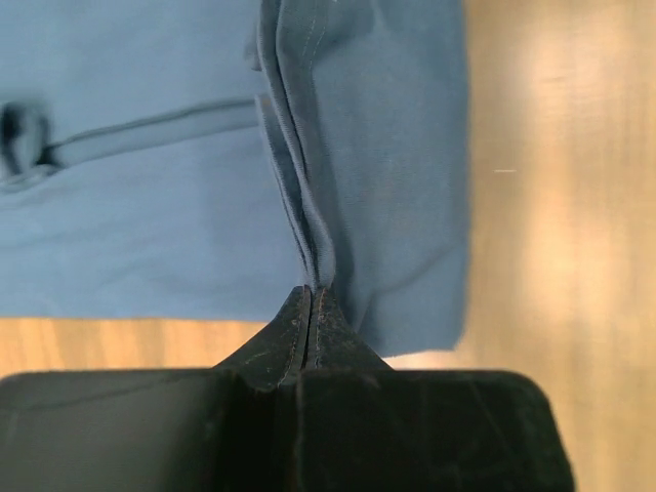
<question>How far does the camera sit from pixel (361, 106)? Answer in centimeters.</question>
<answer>Pixel (361, 106) has a depth from the camera of 19.4 centimeters.</answer>
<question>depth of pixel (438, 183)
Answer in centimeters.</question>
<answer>Looking through the camera, pixel (438, 183) is about 19.7 centimeters away.</answer>
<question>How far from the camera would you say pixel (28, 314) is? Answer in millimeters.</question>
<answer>Relative to the camera, pixel (28, 314) sits at a depth of 291 millimeters.</answer>
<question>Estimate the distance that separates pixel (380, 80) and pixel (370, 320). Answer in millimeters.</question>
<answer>The distance from pixel (380, 80) to pixel (370, 320) is 118 millimeters.</answer>
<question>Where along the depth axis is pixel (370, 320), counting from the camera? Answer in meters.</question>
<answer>Along the camera's viewing axis, pixel (370, 320) is 0.205 meters out.</answer>
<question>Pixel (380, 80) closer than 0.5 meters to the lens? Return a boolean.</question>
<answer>true</answer>
